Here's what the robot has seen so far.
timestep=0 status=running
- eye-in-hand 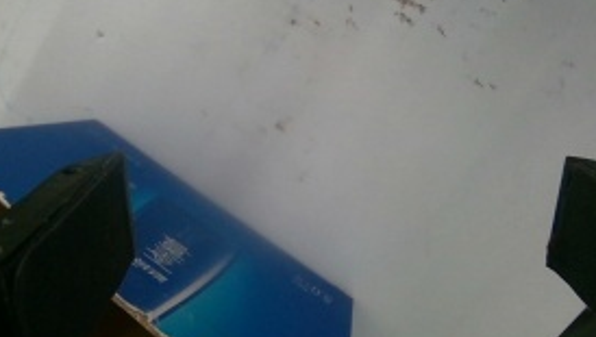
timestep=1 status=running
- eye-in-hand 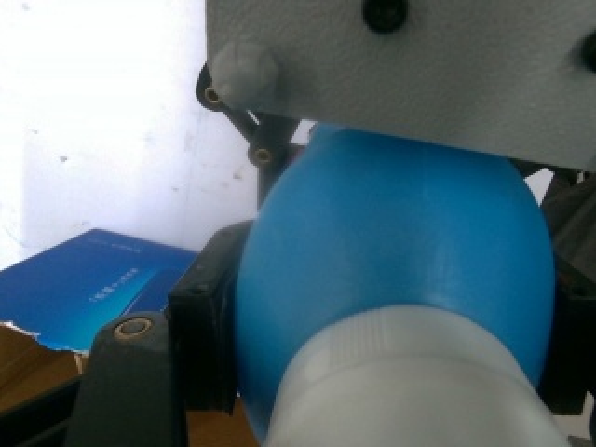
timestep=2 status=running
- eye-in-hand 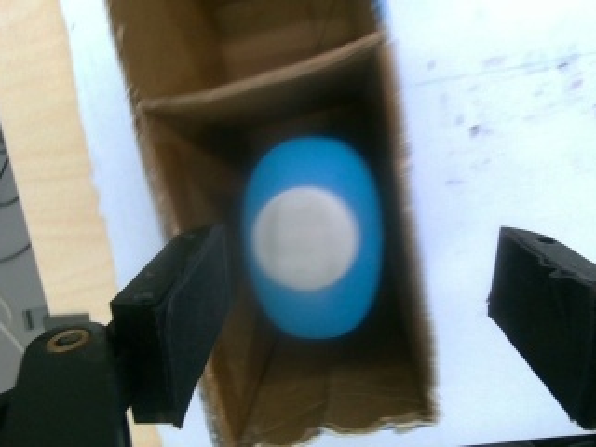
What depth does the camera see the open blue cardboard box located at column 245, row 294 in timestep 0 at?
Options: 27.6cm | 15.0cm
27.6cm

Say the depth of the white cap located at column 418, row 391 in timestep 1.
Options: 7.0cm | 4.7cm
4.7cm

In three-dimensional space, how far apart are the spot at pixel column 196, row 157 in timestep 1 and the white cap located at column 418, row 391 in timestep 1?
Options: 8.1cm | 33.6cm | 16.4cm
33.6cm

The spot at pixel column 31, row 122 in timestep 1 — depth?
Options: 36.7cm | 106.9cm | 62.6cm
36.7cm

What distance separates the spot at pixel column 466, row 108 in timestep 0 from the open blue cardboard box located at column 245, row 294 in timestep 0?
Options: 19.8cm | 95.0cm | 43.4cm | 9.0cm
19.8cm

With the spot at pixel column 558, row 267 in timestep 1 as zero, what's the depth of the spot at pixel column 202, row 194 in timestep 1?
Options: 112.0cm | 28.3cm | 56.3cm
28.3cm

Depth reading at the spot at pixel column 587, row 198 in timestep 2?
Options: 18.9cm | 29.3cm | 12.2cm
29.3cm

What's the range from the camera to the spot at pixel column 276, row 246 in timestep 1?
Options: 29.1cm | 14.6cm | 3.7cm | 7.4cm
7.4cm

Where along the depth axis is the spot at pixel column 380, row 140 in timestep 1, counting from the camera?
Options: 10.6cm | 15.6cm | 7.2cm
7.2cm

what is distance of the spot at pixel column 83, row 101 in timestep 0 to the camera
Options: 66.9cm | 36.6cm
36.6cm

